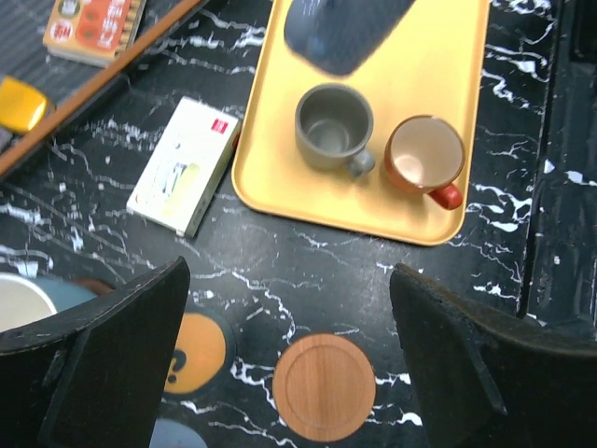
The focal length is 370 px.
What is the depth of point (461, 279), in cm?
34.3
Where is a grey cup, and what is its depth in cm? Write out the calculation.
Position in the image: (332, 116)
Edge pixels: (295, 132), (372, 129)
Size in the image = √((372 - 295)² + (132 - 129)²) = 77 px
Actual size ≈ 6.5 cm
Distance = focal length × actual size / size in the image = 370 × 6.5 / 77 = 31.2 cm
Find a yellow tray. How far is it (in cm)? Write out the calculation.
Position in the image: (423, 70)
Edge pixels: (250, 97), (474, 125)
Size in the image = √((474 - 250)² + (125 - 97)²) = 226 px
Actual size ≈ 22.1 cm
Distance = focal length × actual size / size in the image = 370 × 22.1 / 226 = 36.2 cm
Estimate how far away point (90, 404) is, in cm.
8.0
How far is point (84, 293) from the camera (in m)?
0.271
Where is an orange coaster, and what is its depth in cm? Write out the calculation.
Position in the image: (324, 378)
Edge pixels: (286, 350), (361, 425)
Size in the image = √((361 - 286)² + (425 - 350)²) = 106 px
Actual size ≈ 8.9 cm
Distance = focal length × actual size / size in the image = 370 × 8.9 / 106 = 31.1 cm
